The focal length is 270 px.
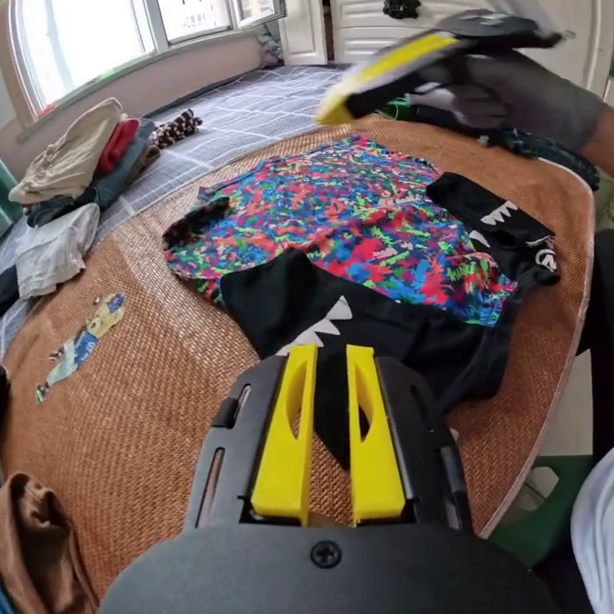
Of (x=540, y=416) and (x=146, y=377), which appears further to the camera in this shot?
(x=146, y=377)

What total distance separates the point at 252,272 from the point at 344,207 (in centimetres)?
26.9

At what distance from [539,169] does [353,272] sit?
0.933 metres

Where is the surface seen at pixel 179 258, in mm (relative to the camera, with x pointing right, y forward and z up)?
(-251, 498, 101)

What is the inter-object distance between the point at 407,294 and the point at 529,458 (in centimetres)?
27.9

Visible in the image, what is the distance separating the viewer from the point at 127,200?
2.550 feet

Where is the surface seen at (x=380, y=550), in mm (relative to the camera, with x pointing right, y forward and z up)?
(15, 40, -51)

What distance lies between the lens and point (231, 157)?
84.8cm

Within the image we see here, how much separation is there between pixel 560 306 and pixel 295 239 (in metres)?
0.504

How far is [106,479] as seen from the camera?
24.8cm

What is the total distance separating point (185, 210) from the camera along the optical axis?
64.6 cm

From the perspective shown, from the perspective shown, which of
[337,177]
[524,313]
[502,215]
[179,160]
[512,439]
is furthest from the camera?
[179,160]

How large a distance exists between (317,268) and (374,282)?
0.300ft

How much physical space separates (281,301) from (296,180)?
43.1 cm

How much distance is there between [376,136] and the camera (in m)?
0.848

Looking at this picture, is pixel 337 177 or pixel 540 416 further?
pixel 337 177

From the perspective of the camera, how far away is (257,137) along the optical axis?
971 mm

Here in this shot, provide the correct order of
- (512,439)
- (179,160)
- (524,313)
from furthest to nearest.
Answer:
(179,160), (524,313), (512,439)

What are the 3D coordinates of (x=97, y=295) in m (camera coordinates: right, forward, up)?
(-0.468, 0.499, 0.042)

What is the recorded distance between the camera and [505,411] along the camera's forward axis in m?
0.258

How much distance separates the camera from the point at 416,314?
332 mm

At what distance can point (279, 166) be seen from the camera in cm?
71.9

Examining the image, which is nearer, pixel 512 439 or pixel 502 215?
pixel 512 439
